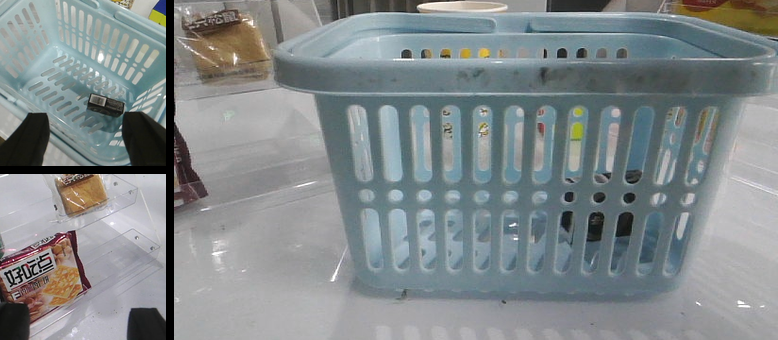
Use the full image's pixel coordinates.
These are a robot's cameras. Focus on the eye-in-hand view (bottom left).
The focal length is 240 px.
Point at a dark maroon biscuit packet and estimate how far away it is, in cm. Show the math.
Pixel: (40, 277)
Opposite edges: (0, 298), (80, 260)
Apparent size = √((80 − 0)² + (298 − 260)²) = 89 px
Real size ≈ 13.6 cm
Distance = focal length × real size ÷ apparent size = 240 × 13.6 ÷ 89 = 36.7 cm
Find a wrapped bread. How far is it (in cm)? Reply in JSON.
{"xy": [79, 189], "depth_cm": 40.7}
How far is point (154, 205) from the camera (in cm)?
64.3
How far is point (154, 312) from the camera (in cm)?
10.8
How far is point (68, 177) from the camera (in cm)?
39.6
